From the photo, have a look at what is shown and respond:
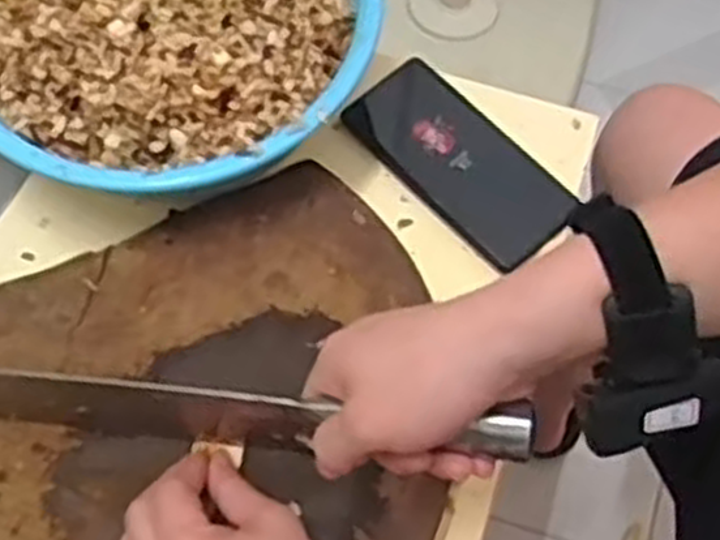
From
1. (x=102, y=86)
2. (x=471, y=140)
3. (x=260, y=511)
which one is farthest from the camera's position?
(x=471, y=140)

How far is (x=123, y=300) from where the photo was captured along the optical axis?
1.952ft

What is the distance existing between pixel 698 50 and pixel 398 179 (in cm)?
73.1

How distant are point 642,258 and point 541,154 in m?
0.294

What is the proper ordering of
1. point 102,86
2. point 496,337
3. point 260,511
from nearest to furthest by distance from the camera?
1. point 496,337
2. point 260,511
3. point 102,86

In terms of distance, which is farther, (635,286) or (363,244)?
(363,244)

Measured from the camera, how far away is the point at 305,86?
0.600 m

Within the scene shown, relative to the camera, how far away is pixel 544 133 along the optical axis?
690 mm

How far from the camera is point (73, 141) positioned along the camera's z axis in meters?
0.580

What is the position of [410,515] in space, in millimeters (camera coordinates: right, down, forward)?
(27, 133, 547)

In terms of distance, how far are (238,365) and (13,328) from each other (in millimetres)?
131

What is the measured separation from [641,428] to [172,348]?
27.6cm

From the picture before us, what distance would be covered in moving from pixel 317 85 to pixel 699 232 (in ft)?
0.902

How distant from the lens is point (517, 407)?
1.419 feet

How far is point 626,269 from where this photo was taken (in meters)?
0.404

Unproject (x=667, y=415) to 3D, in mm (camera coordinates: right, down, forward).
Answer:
(131, 62, 430)

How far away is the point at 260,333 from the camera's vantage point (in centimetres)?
59.3

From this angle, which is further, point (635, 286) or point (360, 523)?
point (360, 523)

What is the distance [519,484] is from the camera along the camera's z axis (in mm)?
1043

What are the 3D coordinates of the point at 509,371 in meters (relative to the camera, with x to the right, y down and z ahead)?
(0.060, 0.040, 0.403)

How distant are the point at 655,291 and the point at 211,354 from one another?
280mm

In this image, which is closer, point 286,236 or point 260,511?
point 260,511

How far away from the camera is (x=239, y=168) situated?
0.562m
